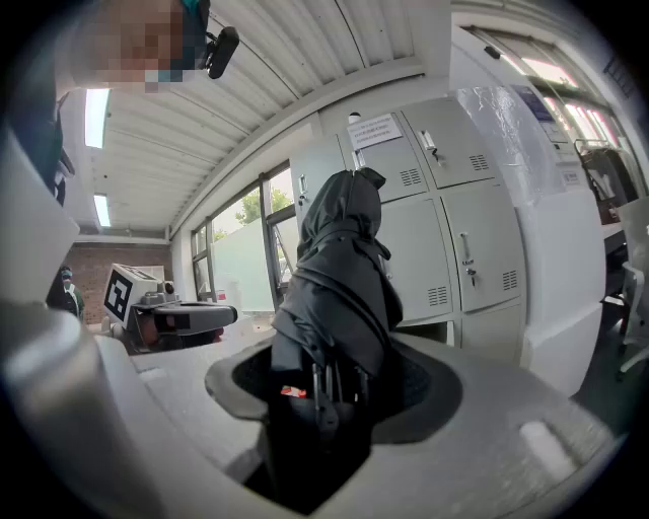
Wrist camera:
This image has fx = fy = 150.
- Tell me the distance from the camera to the umbrella @ <341, 273>.
- I'd say 9.3 cm.
- So how far away from us is point <433, 184> in this picture?
- The depth is 47.5 cm.
- Point <433, 184> is how far from the umbrella @ <341, 273>?
- I'd say 61.5 cm.
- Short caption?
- Folded black umbrella near grey lockers
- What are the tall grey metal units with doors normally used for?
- Storing belongings securely
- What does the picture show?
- A fisheye view of a room with a folded black umbrella upright in the foreground, grey metal lockers behind it, windows, and a partly visible person at the upper left.
